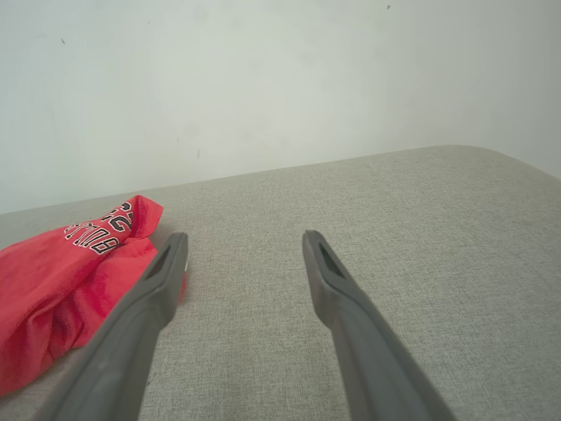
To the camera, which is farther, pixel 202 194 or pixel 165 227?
pixel 202 194

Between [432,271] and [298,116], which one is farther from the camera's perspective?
[298,116]

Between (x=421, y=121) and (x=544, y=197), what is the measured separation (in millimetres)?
324

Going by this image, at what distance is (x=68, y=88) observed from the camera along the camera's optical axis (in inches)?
19.68

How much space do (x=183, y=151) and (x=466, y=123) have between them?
22.76 inches

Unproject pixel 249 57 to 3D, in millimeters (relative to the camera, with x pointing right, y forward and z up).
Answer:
(-56, 510, 277)

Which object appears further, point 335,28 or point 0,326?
point 335,28

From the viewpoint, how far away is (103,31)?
1.526 ft

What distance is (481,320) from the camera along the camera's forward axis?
0.196 m

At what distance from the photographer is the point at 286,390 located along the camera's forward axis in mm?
170

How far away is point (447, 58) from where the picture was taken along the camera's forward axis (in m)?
0.544

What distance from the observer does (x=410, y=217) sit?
0.966 ft

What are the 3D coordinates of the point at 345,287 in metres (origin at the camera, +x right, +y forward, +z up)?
(0.019, 0.086, -0.023)

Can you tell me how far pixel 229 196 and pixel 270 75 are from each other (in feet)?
0.931

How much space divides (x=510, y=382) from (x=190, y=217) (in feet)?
0.986

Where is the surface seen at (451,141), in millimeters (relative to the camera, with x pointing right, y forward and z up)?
(353, 622, 143)

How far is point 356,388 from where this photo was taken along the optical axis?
0.066 metres

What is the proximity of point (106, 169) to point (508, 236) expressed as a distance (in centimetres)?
66.4

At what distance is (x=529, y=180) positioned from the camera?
0.353 meters

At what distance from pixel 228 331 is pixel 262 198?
0.186 meters

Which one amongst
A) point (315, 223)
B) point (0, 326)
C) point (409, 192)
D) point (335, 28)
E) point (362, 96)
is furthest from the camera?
point (362, 96)

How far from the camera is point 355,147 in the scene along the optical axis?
609mm

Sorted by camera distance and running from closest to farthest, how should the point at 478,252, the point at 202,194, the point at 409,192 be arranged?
the point at 478,252 → the point at 409,192 → the point at 202,194
